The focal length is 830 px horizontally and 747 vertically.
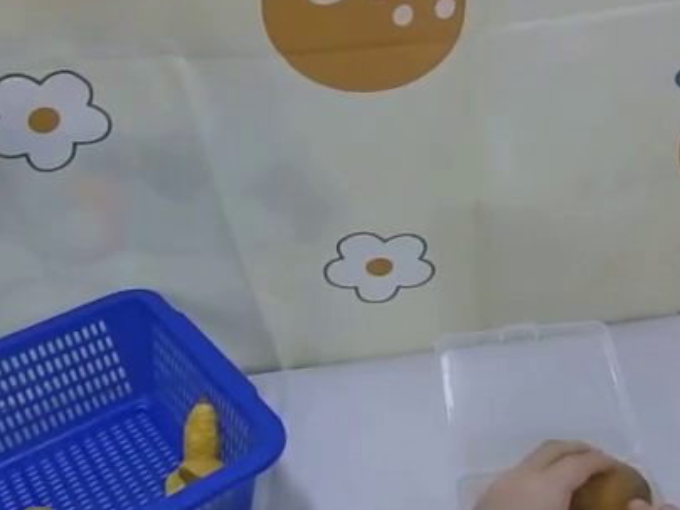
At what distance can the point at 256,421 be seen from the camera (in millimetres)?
589

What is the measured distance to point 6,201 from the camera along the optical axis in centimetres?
63.5

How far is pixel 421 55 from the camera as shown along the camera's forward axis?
21.74 inches

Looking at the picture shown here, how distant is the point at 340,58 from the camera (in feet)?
1.811

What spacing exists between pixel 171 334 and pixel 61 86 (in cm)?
23.7

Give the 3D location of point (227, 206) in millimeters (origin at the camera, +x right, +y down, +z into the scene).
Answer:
(-87, -43, 650)

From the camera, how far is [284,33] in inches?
21.21

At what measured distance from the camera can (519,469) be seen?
0.458 m

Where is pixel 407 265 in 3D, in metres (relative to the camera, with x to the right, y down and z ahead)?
(0.056, 0.009, 0.686)

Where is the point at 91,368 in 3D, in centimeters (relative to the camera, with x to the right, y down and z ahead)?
(-21.5, 10.8, 74.0)

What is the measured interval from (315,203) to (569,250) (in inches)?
8.93

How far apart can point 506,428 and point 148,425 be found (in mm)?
304

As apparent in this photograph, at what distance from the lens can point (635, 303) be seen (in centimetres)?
75.5

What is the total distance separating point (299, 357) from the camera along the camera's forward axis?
763 millimetres

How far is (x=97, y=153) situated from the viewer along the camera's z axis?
2.071ft
